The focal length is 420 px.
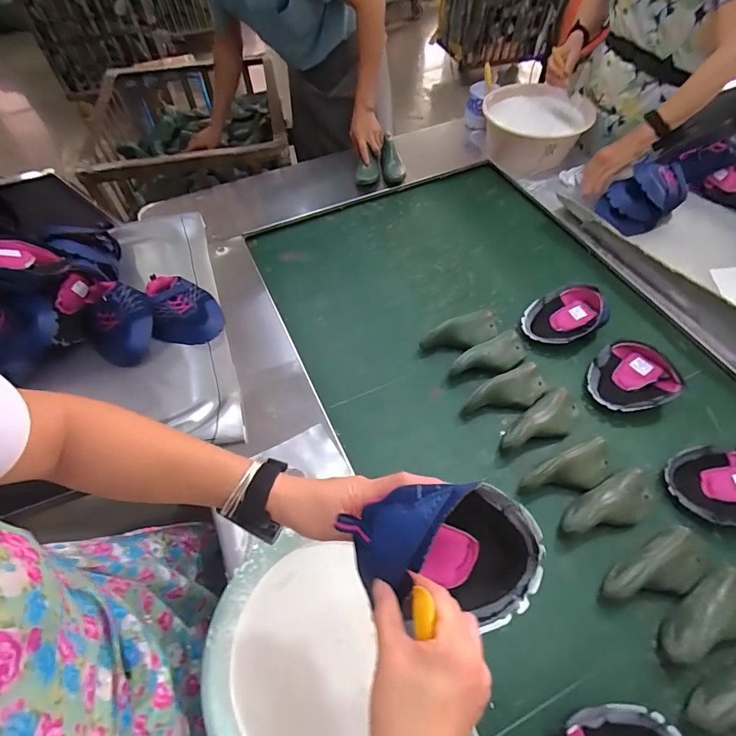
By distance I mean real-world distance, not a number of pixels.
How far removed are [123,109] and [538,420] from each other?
174.9cm

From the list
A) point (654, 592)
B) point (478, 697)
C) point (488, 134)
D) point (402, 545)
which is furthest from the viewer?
point (488, 134)

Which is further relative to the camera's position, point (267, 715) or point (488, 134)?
point (488, 134)

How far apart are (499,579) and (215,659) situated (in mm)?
354

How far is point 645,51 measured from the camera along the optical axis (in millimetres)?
1055

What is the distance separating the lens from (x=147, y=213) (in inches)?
44.79

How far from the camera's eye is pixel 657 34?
1007 millimetres

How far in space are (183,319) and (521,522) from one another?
2.543 ft

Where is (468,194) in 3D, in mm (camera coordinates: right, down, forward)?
(287, -495, 1193)

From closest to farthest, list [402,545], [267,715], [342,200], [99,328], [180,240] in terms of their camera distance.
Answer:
[402,545]
[267,715]
[99,328]
[180,240]
[342,200]

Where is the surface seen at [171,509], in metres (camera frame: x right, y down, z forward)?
(-0.376, 0.270, 0.798)

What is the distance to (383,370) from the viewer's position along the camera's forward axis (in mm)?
880

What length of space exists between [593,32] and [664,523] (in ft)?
4.447

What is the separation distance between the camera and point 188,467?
0.378 metres

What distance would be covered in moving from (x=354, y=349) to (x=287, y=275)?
0.290 meters

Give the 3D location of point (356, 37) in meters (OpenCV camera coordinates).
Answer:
(-0.032, -0.946, 1.197)

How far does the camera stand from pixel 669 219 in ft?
3.568

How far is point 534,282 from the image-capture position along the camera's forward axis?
1012 millimetres

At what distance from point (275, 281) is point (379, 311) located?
276mm

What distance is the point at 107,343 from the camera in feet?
2.787

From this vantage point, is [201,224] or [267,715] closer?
[267,715]

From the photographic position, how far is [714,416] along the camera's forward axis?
0.788 metres

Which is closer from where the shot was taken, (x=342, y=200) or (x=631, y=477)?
(x=631, y=477)
